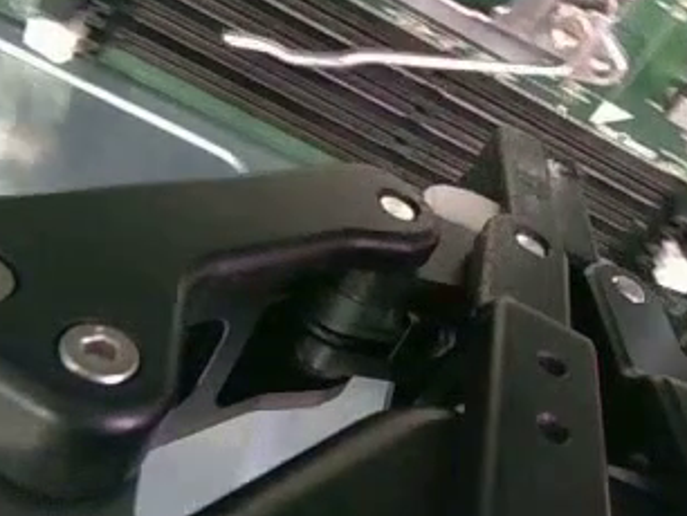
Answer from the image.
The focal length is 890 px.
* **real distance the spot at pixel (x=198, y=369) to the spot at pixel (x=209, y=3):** 5 inches
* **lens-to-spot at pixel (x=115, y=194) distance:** 4 inches
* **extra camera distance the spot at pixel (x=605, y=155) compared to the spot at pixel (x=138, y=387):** 5 inches
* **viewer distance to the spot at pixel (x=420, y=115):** 8 inches
